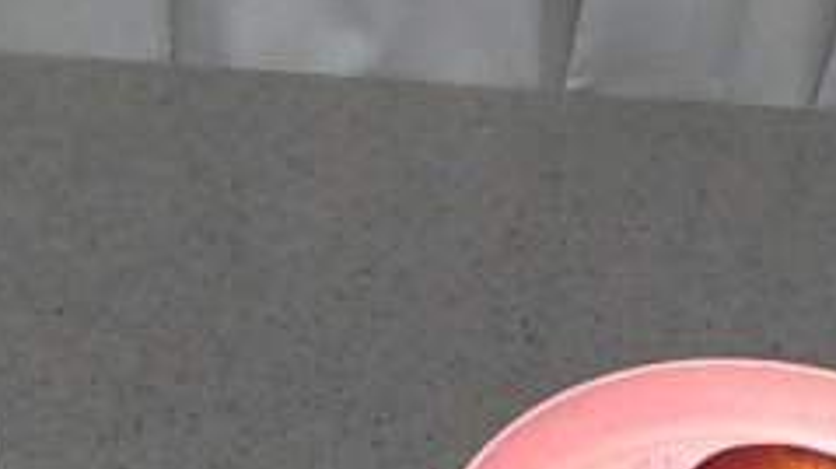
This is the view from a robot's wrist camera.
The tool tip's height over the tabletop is 11 inches.
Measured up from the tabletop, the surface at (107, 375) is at 0 inches.
